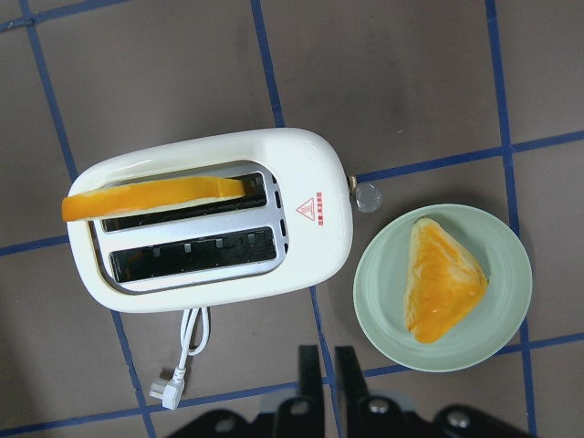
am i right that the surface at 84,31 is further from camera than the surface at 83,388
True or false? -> false
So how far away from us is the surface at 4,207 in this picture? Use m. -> 0.497 metres
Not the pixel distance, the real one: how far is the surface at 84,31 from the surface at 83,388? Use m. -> 0.430 metres
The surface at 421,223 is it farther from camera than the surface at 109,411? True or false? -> false
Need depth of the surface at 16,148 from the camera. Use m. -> 0.481 metres
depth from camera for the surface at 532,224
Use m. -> 0.480 metres
